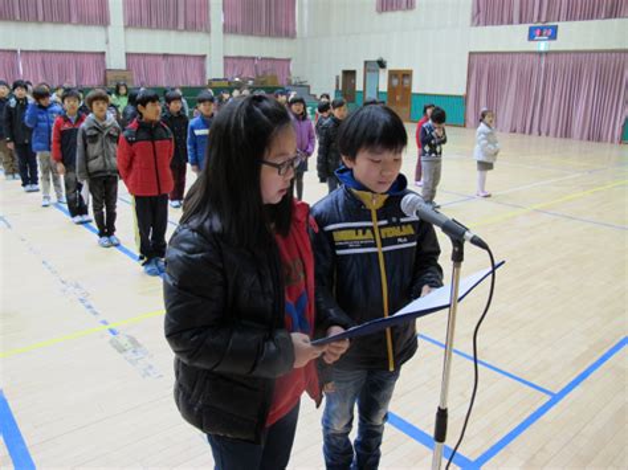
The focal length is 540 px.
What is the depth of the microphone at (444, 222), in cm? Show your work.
Edges: (401, 201), (488, 245)
Actual span across the view ≈ 25.0 cm
Apparent span = sqrt((488 - 401)^2 + (245 - 201)^2) = 97 px
Depth = focal length * actual span / apparent span = 540 * 25.0 / 97 = 139.2 cm
